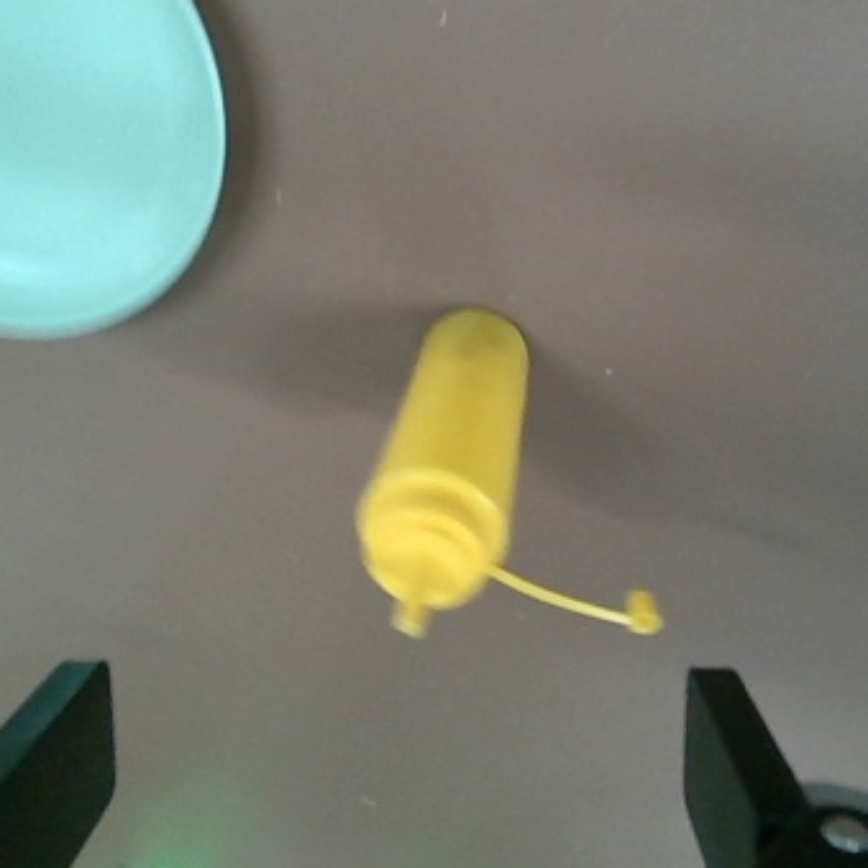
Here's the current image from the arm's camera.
Input: What's the spacing between the jaw tips and the yellow squeeze bottle in cm? Round it.
Output: 14 cm
